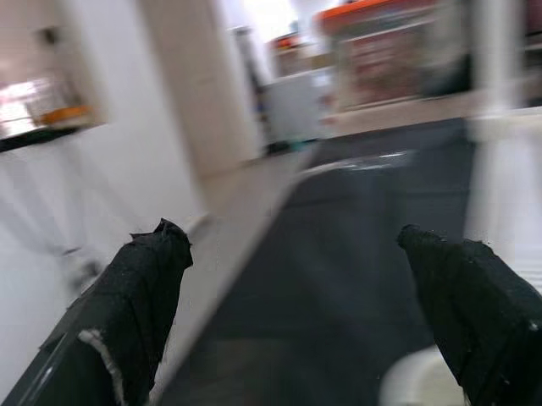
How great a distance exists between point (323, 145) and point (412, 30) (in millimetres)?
485

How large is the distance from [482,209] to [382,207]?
0.09 meters

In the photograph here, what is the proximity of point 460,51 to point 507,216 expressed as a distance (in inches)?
30.61

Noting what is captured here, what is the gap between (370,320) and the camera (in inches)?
8.69

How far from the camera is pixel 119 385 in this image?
63mm

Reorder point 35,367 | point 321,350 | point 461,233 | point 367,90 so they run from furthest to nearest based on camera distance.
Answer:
point 367,90 > point 461,233 > point 321,350 > point 35,367

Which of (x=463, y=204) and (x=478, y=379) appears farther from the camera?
(x=463, y=204)

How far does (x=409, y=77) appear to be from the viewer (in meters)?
0.94

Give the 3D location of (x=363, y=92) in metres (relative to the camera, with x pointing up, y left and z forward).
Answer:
(0.321, -0.259, 0.996)

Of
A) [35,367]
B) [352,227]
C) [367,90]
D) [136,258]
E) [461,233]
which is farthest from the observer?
[367,90]

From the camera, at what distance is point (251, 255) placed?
1.107 ft

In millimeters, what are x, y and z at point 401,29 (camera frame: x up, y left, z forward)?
(461, -337, 907)

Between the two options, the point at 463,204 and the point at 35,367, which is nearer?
the point at 35,367

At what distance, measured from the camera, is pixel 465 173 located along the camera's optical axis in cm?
40.0

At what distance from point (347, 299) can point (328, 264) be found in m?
0.05

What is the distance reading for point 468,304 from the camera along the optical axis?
7.2 centimetres

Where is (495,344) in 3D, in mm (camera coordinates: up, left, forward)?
(-26, -41, 64)

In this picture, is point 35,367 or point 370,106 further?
point 370,106

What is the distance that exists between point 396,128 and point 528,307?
674 mm

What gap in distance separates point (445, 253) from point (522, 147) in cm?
43.0

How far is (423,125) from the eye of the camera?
2.156 feet

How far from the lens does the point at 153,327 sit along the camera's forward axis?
75 mm

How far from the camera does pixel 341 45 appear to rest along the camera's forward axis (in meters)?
0.97
